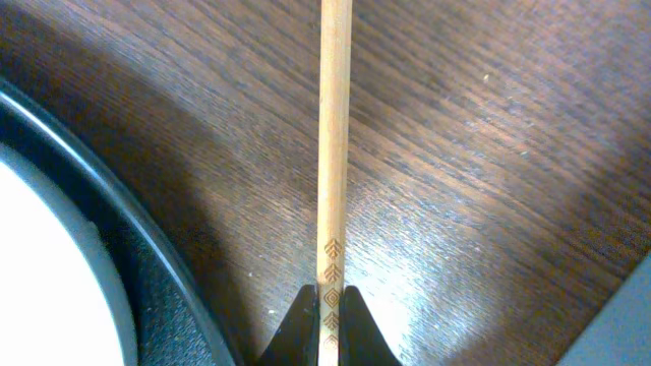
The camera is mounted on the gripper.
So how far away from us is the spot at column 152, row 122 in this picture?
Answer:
119 mm
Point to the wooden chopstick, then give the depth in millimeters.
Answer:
column 335, row 122, 97 mm
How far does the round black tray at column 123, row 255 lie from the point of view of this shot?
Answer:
115 mm
